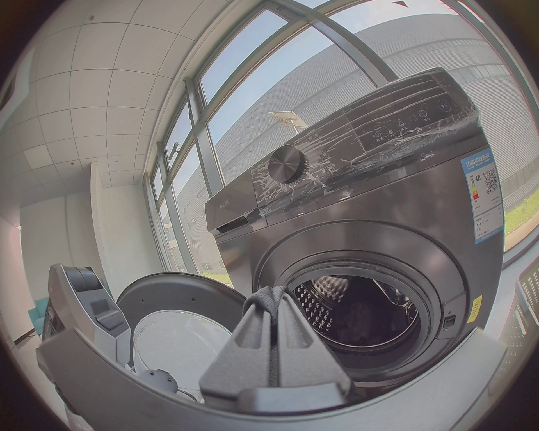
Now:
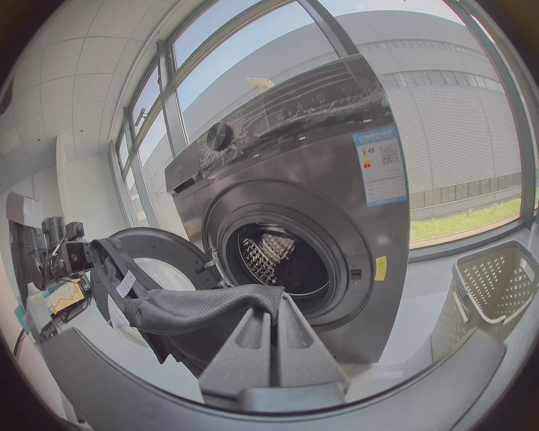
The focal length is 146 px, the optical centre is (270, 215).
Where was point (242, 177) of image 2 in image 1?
[321, 217]
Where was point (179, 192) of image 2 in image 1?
[224, 232]
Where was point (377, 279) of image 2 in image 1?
[469, 320]
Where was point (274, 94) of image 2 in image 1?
[361, 108]
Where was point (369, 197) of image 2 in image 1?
[477, 233]
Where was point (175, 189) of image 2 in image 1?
[219, 229]
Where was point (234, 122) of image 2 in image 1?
[306, 146]
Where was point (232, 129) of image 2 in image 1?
[305, 155]
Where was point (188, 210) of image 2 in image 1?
[236, 255]
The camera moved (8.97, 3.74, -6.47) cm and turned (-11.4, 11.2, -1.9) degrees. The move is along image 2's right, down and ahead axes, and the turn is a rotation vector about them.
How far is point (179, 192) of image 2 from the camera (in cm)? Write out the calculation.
Match in image 1: (224, 232)
Lens distortion: too large to triangulate
Depth ≈ 39.6 cm
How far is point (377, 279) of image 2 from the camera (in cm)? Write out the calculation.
Match in image 1: (469, 320)
Lens distortion: too large to triangulate
Depth ≈ 22.3 cm
